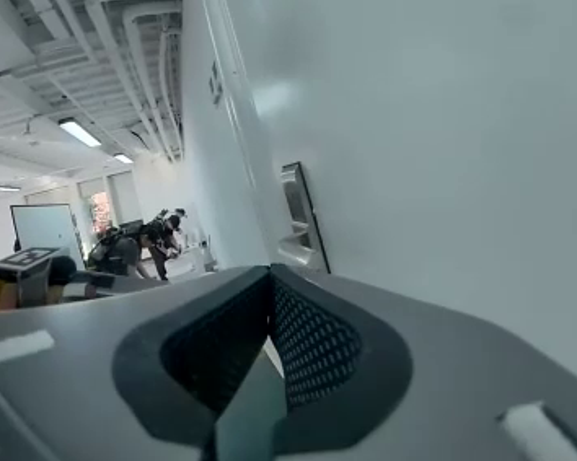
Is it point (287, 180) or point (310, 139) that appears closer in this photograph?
point (310, 139)

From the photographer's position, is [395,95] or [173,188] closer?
[395,95]

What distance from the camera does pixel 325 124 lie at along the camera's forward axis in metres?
0.281

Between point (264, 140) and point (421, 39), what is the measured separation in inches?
14.93

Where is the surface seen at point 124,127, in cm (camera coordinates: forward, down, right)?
(300.6, -139.6, -247.7)

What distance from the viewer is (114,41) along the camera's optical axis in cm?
101.3

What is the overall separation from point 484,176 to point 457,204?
0.033 m

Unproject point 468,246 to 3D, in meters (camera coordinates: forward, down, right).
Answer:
(0.176, 0.020, 0.139)

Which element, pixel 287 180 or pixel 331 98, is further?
pixel 287 180

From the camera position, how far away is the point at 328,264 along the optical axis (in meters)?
0.418

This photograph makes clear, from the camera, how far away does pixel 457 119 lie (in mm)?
141

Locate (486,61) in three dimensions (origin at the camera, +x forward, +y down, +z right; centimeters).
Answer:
(10.3, -9.1, 12.4)

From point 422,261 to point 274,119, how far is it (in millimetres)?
324

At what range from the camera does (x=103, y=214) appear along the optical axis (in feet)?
15.754

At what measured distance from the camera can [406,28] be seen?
0.437 ft

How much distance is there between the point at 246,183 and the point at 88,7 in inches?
49.88

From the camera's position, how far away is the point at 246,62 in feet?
1.367

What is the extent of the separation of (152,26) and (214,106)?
41.19 inches

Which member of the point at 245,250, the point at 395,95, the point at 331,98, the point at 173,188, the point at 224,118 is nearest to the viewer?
the point at 395,95

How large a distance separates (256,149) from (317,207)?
222 millimetres

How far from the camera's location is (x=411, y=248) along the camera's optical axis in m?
0.236

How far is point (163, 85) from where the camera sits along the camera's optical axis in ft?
5.626

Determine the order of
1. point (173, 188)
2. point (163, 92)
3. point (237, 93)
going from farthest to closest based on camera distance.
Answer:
point (173, 188) > point (163, 92) > point (237, 93)
